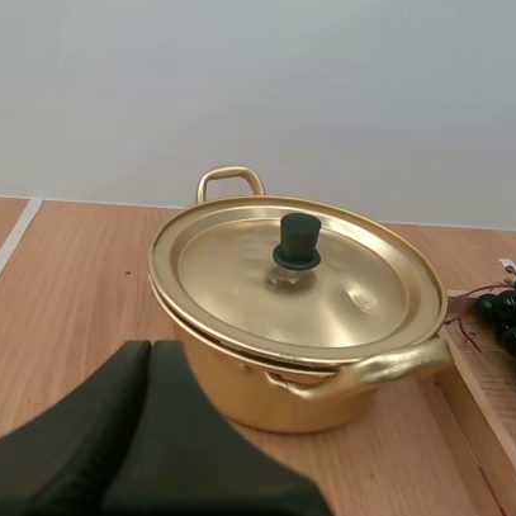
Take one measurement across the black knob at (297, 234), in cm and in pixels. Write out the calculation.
True size ~ 3.3 cm
Edges: (296, 270), (298, 213)
Apparent size = sqrt((298 - 296)**2 + (270 - 213)**2) = 57 px
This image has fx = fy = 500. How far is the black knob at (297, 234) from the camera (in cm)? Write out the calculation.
Distance from the camera = focal length * true size / apparent size = 500 * 3.3 / 57 = 28.9 cm
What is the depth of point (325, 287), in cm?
26.8
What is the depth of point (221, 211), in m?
0.34
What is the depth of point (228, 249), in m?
0.30
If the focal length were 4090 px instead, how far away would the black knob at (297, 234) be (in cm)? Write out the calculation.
Distance from the camera = focal length * true size / apparent size = 4090 * 3.3 / 57 = 236.8 cm
